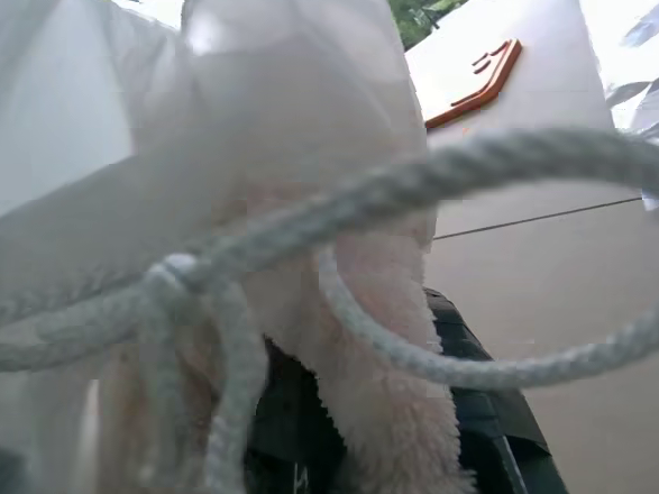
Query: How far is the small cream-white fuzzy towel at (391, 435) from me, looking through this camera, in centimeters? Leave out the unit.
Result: 5.1
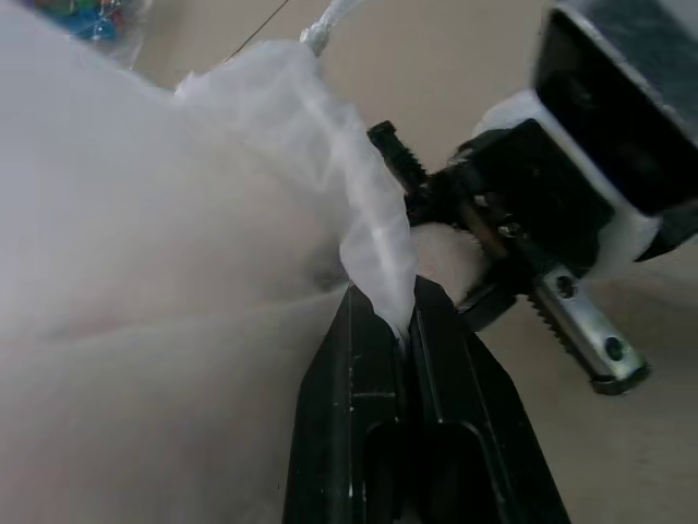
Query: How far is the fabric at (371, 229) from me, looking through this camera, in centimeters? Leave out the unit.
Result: 7.9
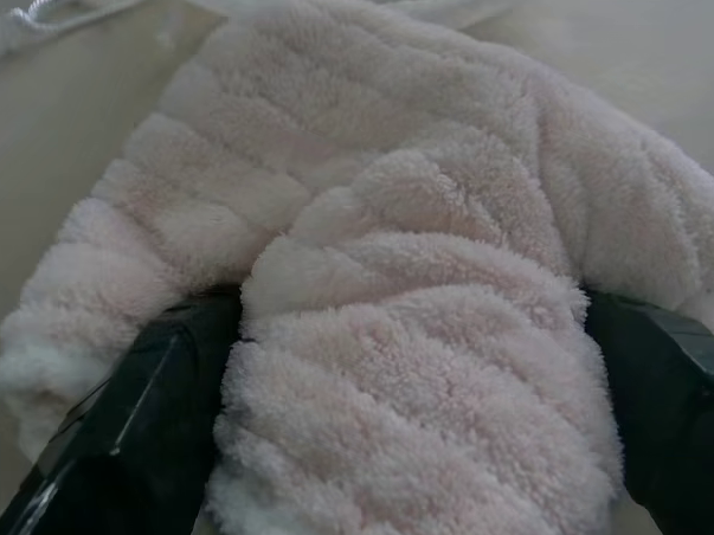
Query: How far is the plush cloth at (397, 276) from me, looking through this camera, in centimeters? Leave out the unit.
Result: 7.1
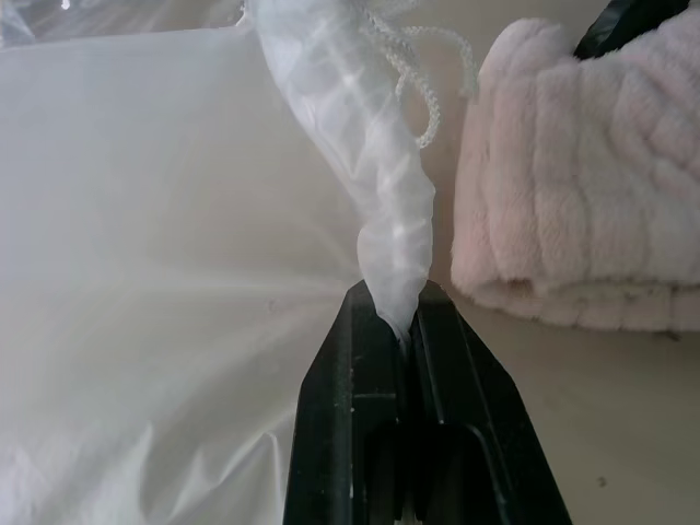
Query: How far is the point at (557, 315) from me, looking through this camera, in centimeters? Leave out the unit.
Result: 12.5
